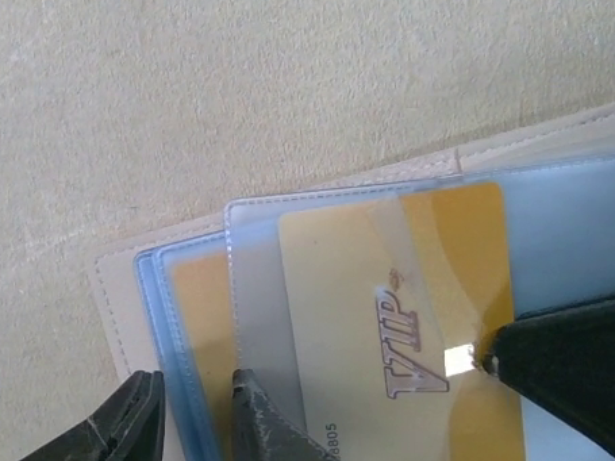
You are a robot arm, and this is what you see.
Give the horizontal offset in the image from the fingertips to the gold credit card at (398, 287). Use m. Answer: right 0.051
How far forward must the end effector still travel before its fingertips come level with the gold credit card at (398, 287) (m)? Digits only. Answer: 0.017
